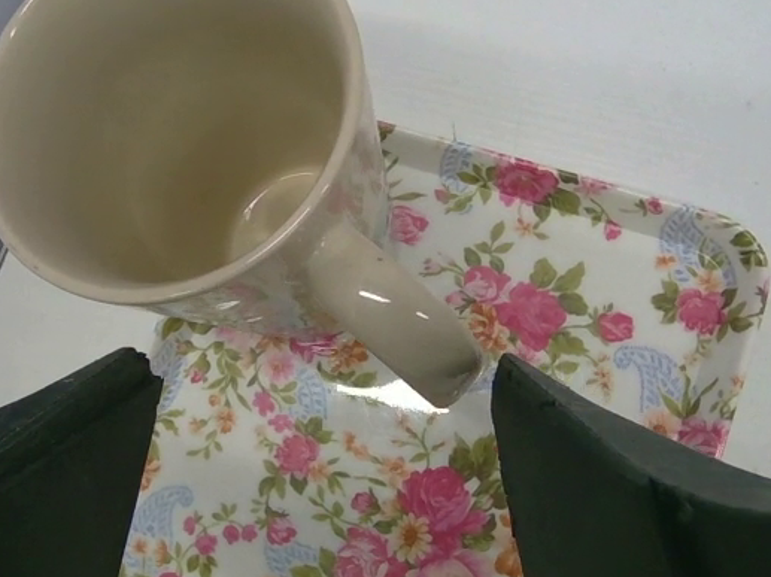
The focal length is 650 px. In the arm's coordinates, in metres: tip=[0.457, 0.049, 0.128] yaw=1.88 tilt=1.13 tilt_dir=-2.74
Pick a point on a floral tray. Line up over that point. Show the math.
Floral tray: at (322, 521)
Where the gripper would land: (382, 398)
Offset right in the image ≈ -0.024 m
Offset up in the image ≈ -0.047 m
Image right, in the arm's axes = (cos(yaw), sin(yaw)) = (cos(1.88), sin(1.88)) = (-0.304, 0.953)
Image up, in the arm's axes = (-sin(yaw), cos(yaw)) = (-0.953, -0.304)
Move = offset right * image right + offset up * image up = -0.024 * (-0.304, 0.953) + (-0.047) * (-0.953, -0.304) = (0.052, -0.009) m
Goal = tip + move = (0.457, 0.049) + (0.052, -0.009) = (0.509, 0.040) m
Length of the move = sqrt(0.052^2 + (-0.009)^2) = 0.053 m
Lined up before the move (within 0.02 m)? 0.053 >= 0.02, so no
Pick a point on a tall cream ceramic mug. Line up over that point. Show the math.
Tall cream ceramic mug: at (182, 172)
Where the gripper would land: (382, 398)
Offset right in the image ≈ -0.057 m
Offset up in the image ≈ 0.069 m
Image right, in the arm's axes = (cos(yaw), sin(yaw)) = (cos(1.88), sin(1.88)) = (-0.304, 0.953)
Image up, in the arm's axes = (-sin(yaw), cos(yaw)) = (-0.953, -0.304)
Move = offset right * image right + offset up * image up = -0.057 * (-0.304, 0.953) + 0.069 * (-0.953, -0.304) = (-0.048, -0.075) m
Goal = tip + move = (0.457, 0.049) + (-0.048, -0.075) = (0.409, -0.026) m
Length of the move = sqrt((-0.048)^2 + (-0.075)^2) = 0.089 m
Lined up before the move (within 0.02 m)? 0.089 >= 0.02, so no
